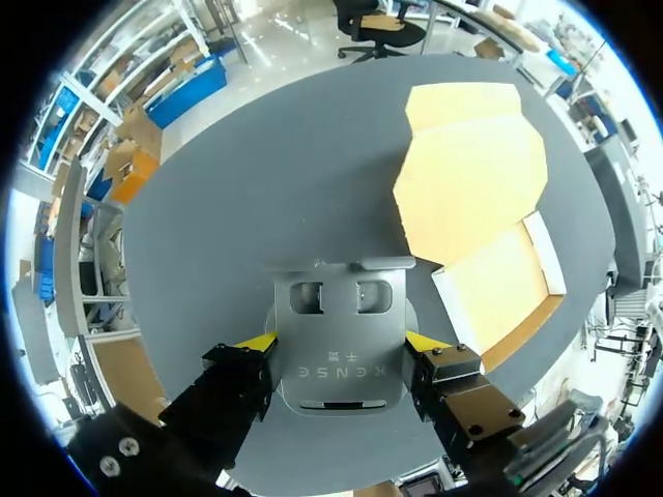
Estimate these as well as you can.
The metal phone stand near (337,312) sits 9.8 cm from the camera.
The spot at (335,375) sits 9.6 cm from the camera.
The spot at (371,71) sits 31.0 cm from the camera.
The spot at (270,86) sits 121.1 cm from the camera.
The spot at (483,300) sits 24.6 cm from the camera.
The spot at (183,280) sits 26.8 cm from the camera.
